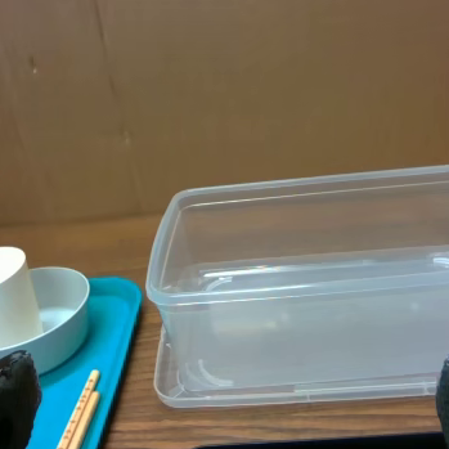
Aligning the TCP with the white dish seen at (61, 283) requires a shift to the left.
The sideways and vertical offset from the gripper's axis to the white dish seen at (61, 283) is 0.18 m left and 0.16 m down.
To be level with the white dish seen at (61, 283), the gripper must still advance 0.28 m.
